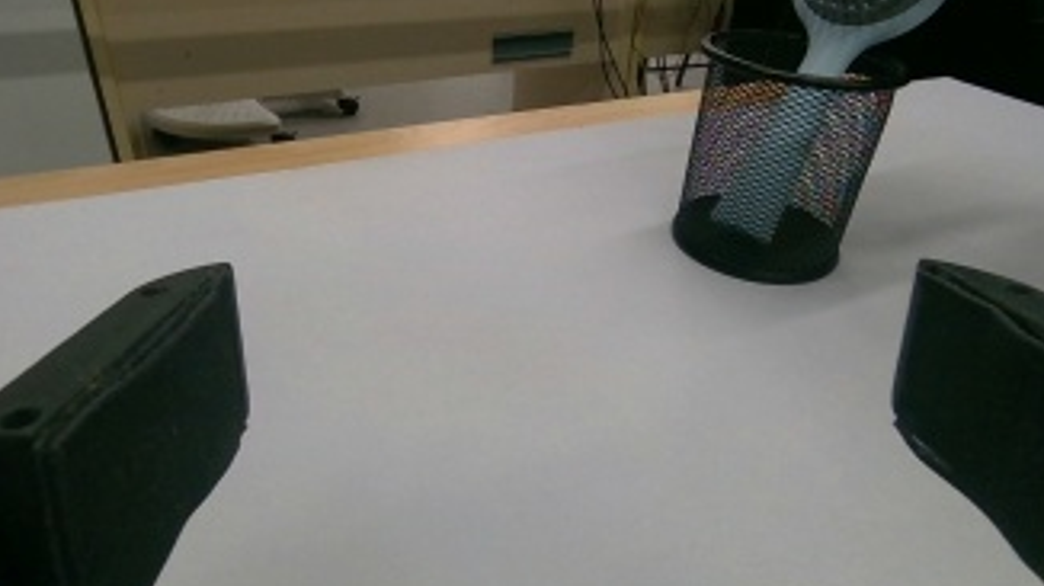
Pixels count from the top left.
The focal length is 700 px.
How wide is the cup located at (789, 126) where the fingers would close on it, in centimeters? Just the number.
7.6
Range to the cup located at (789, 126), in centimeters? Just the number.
29.4
